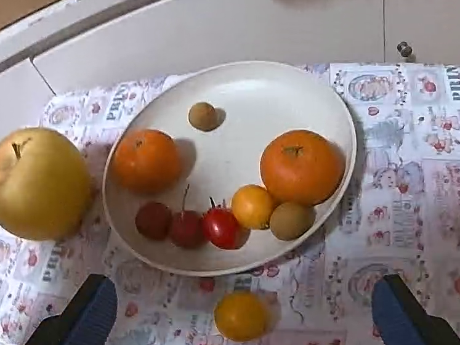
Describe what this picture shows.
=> A white plate with orange, red, yellow and brown fruits sits on a patterned cloth, with a large yellow fruit to its left, a small yellow-orange one in front of it, and two dark gripper fingers at the bottom edge.
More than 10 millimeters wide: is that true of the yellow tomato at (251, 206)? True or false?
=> True
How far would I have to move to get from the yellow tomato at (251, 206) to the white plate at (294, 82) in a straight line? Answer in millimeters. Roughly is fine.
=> 125
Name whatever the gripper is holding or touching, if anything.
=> Nothing
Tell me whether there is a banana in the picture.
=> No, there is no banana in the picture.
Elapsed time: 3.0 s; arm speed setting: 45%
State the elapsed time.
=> 3.0 s
